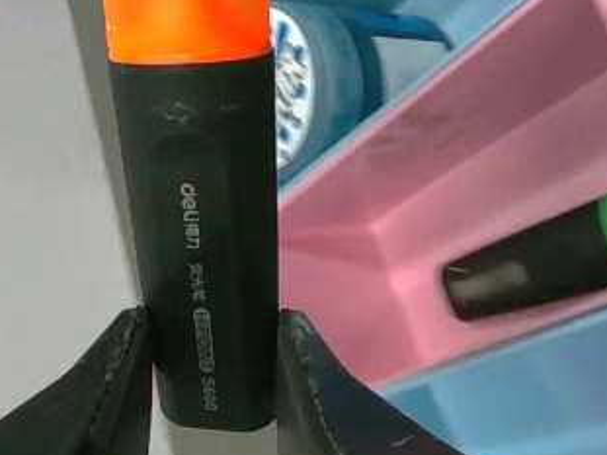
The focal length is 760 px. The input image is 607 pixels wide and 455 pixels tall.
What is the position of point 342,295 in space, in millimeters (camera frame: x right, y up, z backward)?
(15, -28, -316)

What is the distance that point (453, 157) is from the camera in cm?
28.8

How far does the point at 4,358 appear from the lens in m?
0.482

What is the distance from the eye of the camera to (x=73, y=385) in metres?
0.103

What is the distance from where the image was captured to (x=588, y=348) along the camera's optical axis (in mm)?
266

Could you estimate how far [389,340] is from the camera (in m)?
0.320

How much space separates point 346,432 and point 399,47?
0.211m

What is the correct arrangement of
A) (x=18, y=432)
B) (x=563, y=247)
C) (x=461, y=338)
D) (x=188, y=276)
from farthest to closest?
(x=461, y=338) > (x=563, y=247) > (x=188, y=276) > (x=18, y=432)

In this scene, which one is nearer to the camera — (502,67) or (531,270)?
(502,67)

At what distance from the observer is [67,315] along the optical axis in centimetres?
51.6

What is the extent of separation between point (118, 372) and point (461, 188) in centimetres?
21.3

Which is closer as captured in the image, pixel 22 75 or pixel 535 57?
pixel 535 57

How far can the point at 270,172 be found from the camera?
0.430 ft

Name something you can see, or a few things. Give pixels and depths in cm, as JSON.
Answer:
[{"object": "green-capped marker", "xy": [578, 250], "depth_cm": 24.9}]

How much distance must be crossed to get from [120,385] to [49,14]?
0.553m

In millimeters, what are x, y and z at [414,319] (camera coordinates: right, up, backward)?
(46, -38, -326)

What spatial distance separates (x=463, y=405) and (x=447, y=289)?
49 millimetres

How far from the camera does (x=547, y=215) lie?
27.4 centimetres
